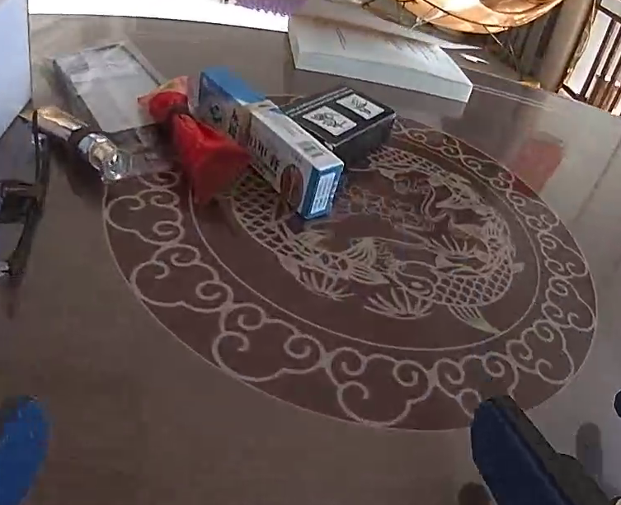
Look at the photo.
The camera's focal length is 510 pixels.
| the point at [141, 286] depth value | 0.26 m |
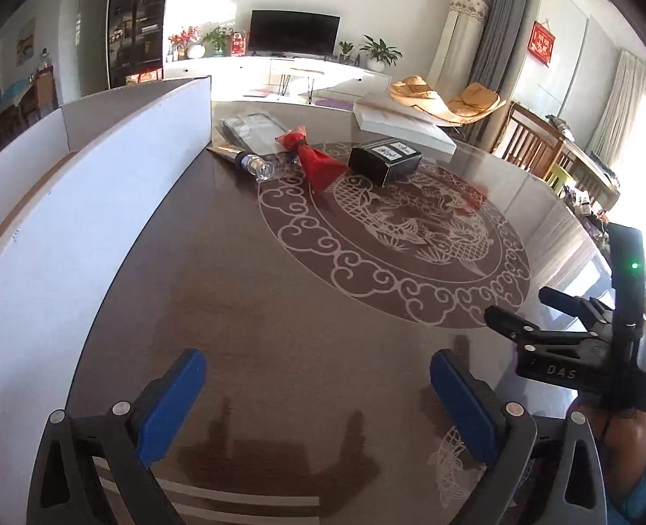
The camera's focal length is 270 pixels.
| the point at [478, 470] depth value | 0.12 m |
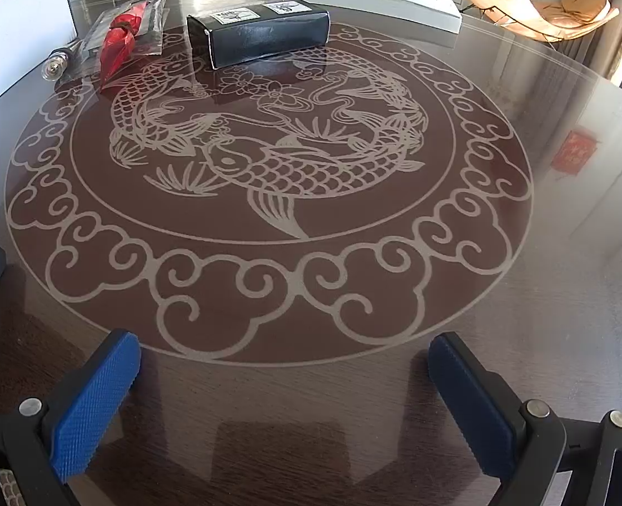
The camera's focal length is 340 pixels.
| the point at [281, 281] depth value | 0.13 m |
